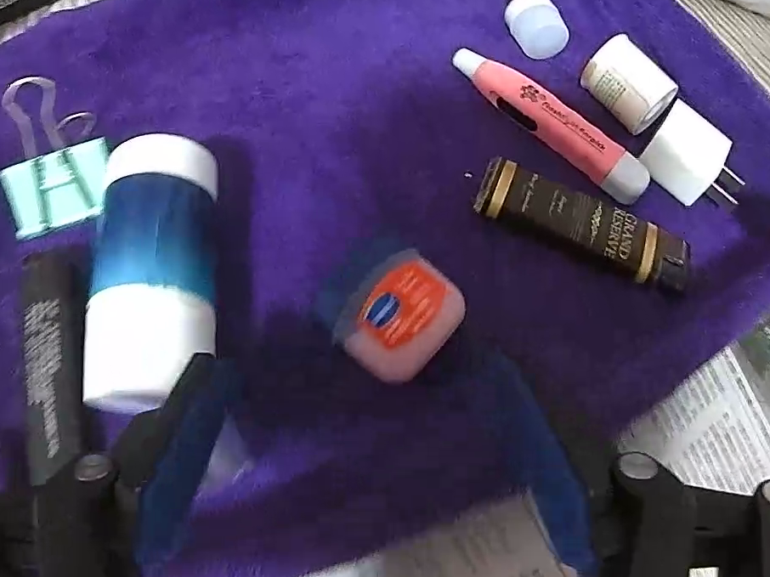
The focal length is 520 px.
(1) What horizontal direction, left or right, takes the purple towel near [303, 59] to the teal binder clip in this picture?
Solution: left
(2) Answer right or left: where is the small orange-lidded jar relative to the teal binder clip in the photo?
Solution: right
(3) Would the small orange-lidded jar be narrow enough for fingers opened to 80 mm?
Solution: yep
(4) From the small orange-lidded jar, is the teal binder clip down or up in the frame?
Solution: up
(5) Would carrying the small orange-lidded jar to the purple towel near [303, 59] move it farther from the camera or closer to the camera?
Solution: farther
